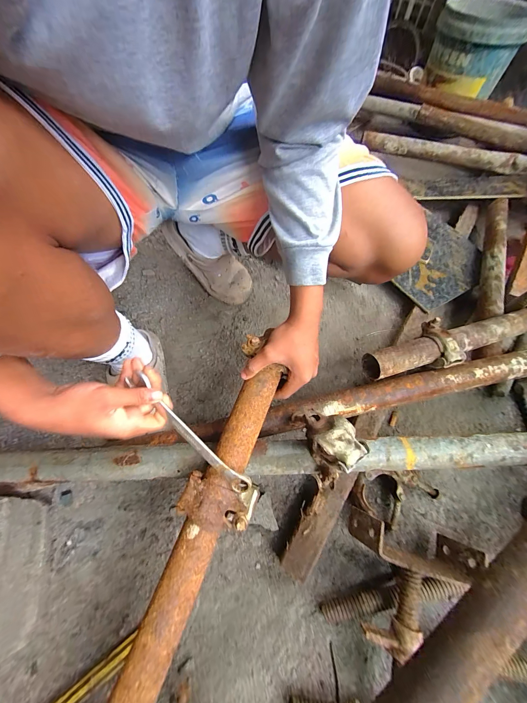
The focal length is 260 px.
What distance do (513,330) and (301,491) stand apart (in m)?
0.506

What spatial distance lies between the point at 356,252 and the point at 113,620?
25.99 inches

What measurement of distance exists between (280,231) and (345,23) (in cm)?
17.9

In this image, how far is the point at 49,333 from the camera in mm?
243

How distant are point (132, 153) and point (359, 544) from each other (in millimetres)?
659

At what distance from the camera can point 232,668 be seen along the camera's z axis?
1.244ft

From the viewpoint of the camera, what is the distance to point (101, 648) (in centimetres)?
37.7

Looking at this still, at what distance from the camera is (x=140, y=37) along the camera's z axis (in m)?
0.152

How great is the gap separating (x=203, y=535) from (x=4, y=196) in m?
0.354

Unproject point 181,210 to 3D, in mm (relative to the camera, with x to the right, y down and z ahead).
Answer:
(-133, -229, 425)

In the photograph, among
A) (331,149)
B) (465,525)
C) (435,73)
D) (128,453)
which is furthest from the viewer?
(435,73)

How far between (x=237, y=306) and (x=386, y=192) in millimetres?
398

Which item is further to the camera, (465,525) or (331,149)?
(465,525)

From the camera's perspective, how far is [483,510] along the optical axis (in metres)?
0.490

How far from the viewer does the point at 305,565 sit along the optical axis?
40.2 cm

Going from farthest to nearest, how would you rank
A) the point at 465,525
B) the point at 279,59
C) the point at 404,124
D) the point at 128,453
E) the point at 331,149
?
the point at 404,124 > the point at 465,525 > the point at 128,453 > the point at 331,149 > the point at 279,59

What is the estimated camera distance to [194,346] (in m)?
0.612

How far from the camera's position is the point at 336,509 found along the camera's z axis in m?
0.437

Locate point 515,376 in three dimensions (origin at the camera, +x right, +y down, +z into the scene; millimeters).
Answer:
(450, 44, 468)

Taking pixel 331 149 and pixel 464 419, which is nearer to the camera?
pixel 331 149

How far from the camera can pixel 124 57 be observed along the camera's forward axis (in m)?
0.155

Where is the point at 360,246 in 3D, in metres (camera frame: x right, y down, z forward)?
(0.142, -0.154, 0.384)

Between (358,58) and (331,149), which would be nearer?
(358,58)
